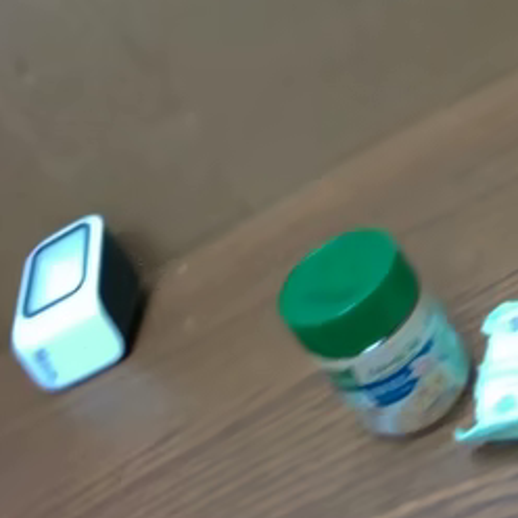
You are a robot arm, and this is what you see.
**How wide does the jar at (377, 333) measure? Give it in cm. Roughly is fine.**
6

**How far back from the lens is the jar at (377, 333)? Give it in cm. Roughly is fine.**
30

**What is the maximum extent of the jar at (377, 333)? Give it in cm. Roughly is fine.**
10

